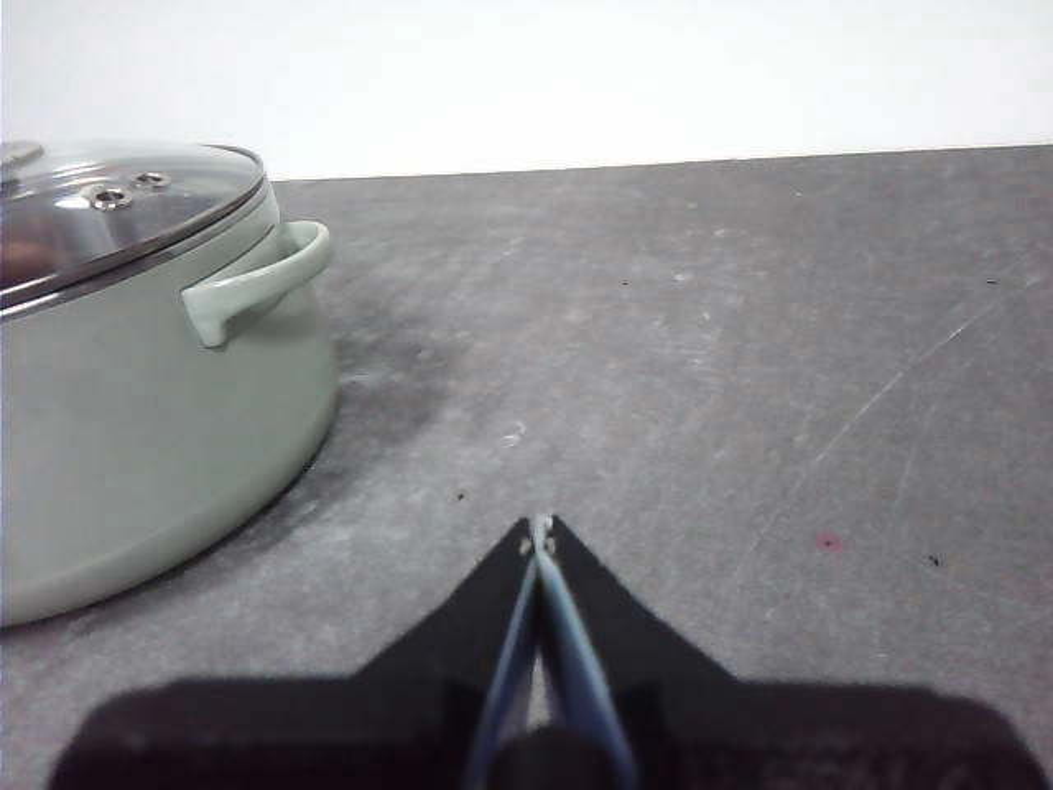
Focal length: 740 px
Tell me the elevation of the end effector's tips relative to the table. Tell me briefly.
To bring its tips level with the table, the hand must descend 12.6 cm.
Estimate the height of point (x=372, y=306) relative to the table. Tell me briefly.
Point (x=372, y=306) is 0.0 cm above the table.
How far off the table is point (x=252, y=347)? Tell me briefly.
Measured up from the table, point (x=252, y=347) is at 8.8 cm.
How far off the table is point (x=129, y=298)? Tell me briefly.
Relative to the table, the height of point (x=129, y=298) is 12.6 cm.
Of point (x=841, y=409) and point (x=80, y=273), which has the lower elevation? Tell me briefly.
Of point (x=841, y=409) and point (x=80, y=273), point (x=841, y=409) is lower.
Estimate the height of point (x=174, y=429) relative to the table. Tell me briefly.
Relative to the table, the height of point (x=174, y=429) is 7.5 cm.
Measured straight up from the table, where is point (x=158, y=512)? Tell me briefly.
Measured up from the table, point (x=158, y=512) is at 4.7 cm.
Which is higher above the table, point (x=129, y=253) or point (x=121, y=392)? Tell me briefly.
Of point (x=129, y=253) and point (x=121, y=392), point (x=129, y=253) is higher.
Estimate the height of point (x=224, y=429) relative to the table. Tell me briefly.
Measured up from the table, point (x=224, y=429) is at 6.4 cm.
